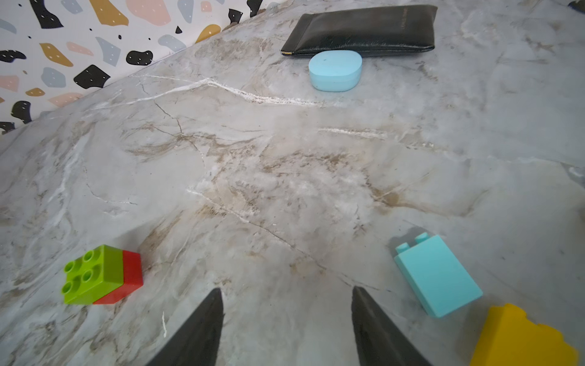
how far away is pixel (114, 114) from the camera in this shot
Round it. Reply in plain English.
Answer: Depth: 33 centimeters.
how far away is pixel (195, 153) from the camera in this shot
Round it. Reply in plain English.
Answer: Depth: 25 centimeters.
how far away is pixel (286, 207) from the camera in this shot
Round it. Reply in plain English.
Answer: Depth: 19 centimeters.
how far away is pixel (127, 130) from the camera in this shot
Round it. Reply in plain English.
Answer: Depth: 30 centimeters.
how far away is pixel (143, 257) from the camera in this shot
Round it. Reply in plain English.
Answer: Depth: 21 centimeters.
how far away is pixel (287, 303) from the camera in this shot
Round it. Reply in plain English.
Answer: Depth: 16 centimeters.
